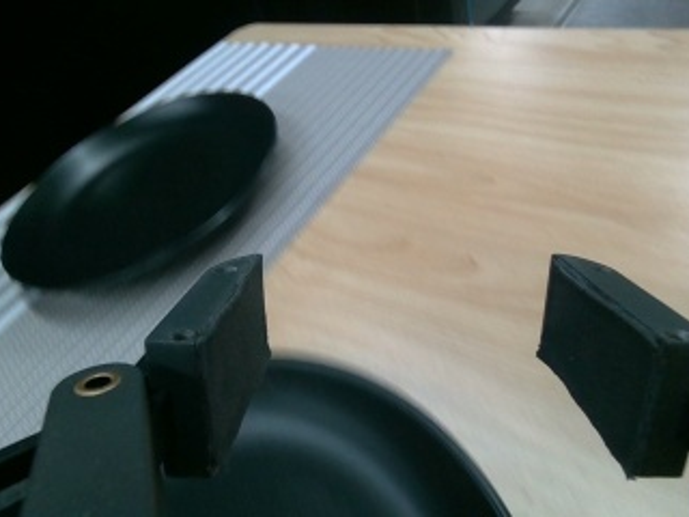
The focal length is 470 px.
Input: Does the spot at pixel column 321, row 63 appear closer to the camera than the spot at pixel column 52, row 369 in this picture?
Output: no
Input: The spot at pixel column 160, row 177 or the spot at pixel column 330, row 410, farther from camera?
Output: In this photo, of the spot at pixel column 160, row 177 and the spot at pixel column 330, row 410, the more distant one is the spot at pixel column 160, row 177.
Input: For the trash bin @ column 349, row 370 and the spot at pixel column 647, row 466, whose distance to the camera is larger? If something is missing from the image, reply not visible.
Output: not visible
